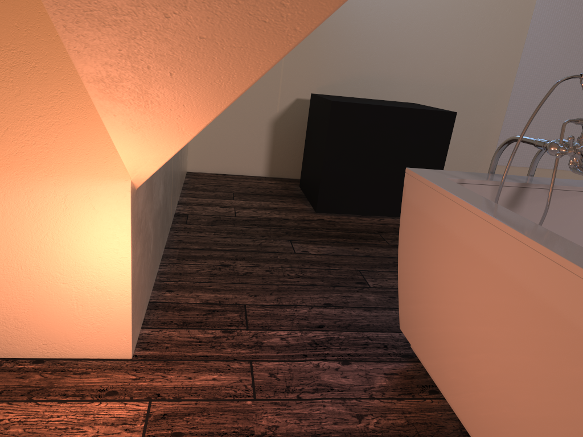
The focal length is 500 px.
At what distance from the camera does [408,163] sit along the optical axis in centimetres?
351

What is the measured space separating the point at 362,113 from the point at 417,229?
1.87 m

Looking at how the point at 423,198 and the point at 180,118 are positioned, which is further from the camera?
the point at 423,198

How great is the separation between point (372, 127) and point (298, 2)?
9.30ft

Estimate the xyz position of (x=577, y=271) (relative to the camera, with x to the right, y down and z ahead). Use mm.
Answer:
(522, 60, 922)

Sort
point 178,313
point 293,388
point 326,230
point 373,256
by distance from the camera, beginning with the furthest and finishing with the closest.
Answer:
point 326,230, point 373,256, point 178,313, point 293,388

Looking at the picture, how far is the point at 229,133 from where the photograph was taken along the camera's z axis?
4366 millimetres

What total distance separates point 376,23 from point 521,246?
3624 mm

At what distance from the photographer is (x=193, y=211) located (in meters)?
3.29

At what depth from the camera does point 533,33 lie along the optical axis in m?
4.40

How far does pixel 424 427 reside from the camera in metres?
1.48

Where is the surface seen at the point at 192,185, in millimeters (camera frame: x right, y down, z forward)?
(-779, -422, 3981)

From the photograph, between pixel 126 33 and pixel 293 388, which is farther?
pixel 293 388

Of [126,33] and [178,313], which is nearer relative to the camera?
[126,33]

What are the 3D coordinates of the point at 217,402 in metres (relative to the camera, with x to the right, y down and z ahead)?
(-0.22, 0.49, 1.50)

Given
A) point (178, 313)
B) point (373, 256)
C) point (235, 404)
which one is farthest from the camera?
point (373, 256)

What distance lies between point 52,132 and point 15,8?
1.00ft

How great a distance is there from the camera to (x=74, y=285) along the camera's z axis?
1.52 meters

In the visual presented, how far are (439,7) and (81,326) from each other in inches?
156

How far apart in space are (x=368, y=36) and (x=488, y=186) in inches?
117

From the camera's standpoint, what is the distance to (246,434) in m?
1.39

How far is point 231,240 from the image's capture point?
9.30 feet

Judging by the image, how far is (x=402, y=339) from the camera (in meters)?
1.95
